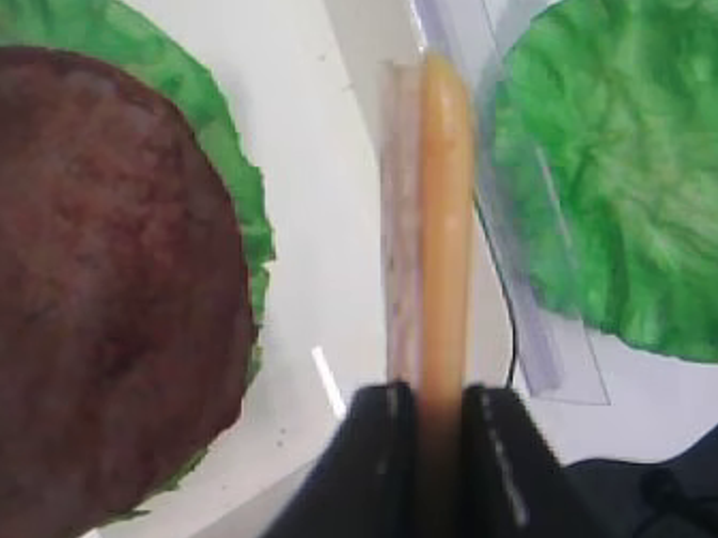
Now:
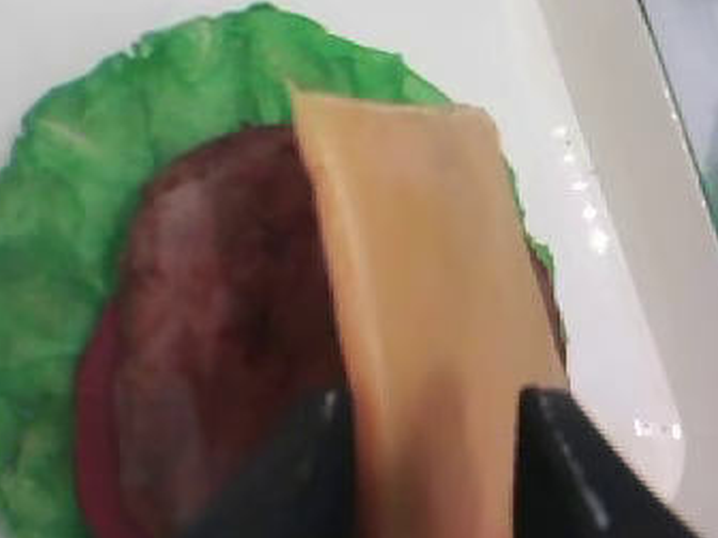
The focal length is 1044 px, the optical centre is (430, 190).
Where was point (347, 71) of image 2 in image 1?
[37, 2]
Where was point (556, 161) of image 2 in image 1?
[307, 76]
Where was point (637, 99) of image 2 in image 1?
[385, 17]
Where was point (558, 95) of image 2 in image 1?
[313, 10]
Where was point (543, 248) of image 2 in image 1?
[246, 172]
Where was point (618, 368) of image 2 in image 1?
[366, 272]
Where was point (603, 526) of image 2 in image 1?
on the gripper
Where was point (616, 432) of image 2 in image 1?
[359, 331]
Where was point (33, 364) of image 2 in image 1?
out of view
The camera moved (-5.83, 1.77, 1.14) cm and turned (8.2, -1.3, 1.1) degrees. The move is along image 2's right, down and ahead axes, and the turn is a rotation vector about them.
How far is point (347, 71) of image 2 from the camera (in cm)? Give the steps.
Same point in image 1: (37, 2)
Lens distortion: small
Corrected for the turn = (37, 2) rotated by (-8.2, 1.3, -1.1) degrees = (67, 161)
Shift in x = 67 - 347 = -280 px
Pixels from centre = 67 - 430 = -363 px
Depth = (focal length · move right - pixels from centre · move ahead) / shift = (1044 · (-5.83) - (-363) · 1.14) / (-280) = (-6086.52 - (-413.82)) / (-280) = -5672.7 / (-280) = 20.3 cm
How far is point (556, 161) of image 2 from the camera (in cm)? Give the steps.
Same point in image 1: (307, 76)
Lens distortion: small
Corrected for the turn = (307, 76) rotated by (-8.2, 1.3, -1.1) degrees = (331, 228)
Shift in x = 331 - 556 = -225 px
Pixels from centre = 331 - 430 = -99 px
Depth = (focal length · move right - pixels from centre · move ahead) / shift = (1044 · (-5.83) - (-99) · 1.14) / (-225) = (-6086.52 - (-112.86)) / (-225) = -5973.66 / (-225) = 26.5 cm
